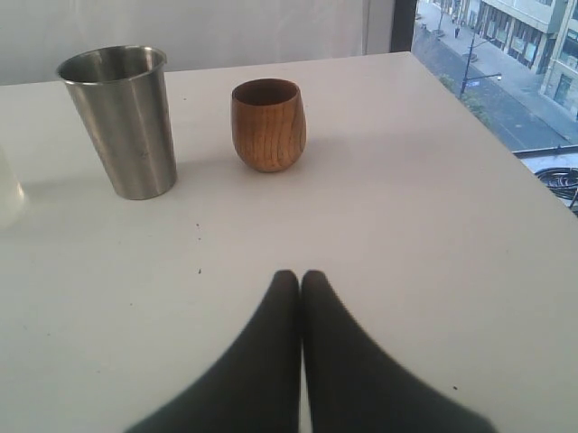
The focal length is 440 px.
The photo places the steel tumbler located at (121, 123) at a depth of 38.2cm.
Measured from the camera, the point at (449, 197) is 43.7cm away.
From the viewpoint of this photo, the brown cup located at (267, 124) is 43.2cm away.
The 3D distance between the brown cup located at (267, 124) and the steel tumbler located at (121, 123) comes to 13.3cm.
